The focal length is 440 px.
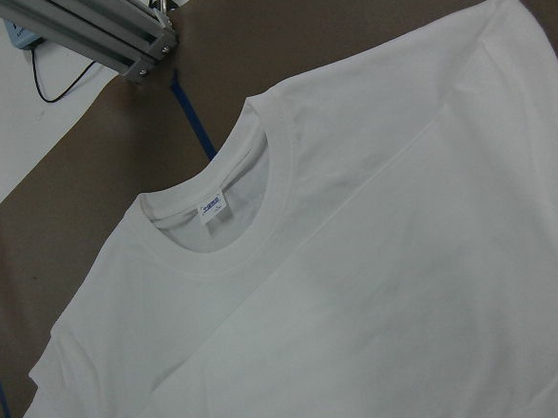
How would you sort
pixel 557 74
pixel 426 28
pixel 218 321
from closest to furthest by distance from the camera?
pixel 557 74
pixel 426 28
pixel 218 321

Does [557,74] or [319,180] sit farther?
[319,180]

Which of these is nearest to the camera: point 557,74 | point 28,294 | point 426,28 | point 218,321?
point 557,74

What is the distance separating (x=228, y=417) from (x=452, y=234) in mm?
240

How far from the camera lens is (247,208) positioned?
38.6 cm

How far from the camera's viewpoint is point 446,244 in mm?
311

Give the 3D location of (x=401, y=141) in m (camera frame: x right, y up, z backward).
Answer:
(0.092, 0.051, -0.331)

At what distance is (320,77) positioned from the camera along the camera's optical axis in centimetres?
36.5

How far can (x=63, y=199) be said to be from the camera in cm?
49.9

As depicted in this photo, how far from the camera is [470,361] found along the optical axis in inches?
11.64

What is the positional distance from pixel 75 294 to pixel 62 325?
4.0cm

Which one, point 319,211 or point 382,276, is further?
point 319,211

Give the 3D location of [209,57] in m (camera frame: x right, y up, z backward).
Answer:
(-0.066, 0.144, -0.420)

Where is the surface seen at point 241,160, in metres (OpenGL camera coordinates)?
(-0.033, 0.044, -0.393)

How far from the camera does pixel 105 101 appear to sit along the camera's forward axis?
47.8cm

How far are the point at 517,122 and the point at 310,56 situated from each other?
0.169 meters

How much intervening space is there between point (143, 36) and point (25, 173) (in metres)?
0.421

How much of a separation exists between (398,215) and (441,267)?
48 mm

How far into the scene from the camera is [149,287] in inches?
16.89

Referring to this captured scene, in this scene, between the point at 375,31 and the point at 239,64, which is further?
the point at 239,64

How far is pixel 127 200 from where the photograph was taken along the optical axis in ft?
1.490

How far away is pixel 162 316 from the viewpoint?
0.419 meters

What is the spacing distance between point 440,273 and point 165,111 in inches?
11.71
